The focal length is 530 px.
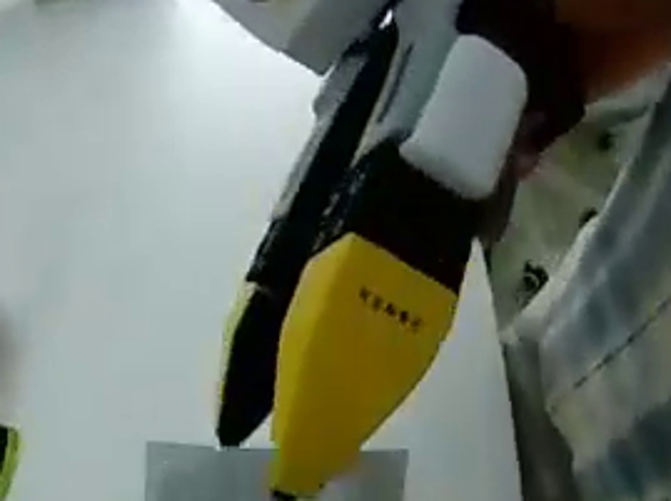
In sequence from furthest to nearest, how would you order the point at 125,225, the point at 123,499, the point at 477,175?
the point at 125,225
the point at 123,499
the point at 477,175

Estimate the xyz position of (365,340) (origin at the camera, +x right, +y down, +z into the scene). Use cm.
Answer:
(0.5, 1.6, 9.3)

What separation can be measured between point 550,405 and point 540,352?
30 mm

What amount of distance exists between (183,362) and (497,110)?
0.24 metres

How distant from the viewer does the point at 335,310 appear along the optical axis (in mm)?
92

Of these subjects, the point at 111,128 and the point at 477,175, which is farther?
the point at 111,128

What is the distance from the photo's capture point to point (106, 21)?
69.7 centimetres

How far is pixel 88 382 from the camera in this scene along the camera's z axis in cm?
27.9

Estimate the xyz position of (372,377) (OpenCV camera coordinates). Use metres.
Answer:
(0.007, 0.023, 0.094)

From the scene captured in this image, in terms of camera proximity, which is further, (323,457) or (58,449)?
(58,449)

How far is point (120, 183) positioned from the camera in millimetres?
406

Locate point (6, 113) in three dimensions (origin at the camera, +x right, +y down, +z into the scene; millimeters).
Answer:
(-382, -172, 521)

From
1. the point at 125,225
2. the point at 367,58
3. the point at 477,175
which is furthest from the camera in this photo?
the point at 125,225

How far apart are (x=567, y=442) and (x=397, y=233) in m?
0.20

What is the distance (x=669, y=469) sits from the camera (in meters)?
0.14

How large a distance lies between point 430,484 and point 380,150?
19.7cm

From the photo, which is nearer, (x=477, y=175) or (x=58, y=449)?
(x=477, y=175)

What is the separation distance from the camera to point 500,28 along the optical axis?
99 millimetres

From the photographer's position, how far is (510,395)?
27.5 cm

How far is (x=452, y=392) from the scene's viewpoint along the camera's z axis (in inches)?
10.67

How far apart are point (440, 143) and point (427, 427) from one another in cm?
20.1

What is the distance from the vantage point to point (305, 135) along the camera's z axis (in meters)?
0.43

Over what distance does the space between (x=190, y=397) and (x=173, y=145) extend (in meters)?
0.25
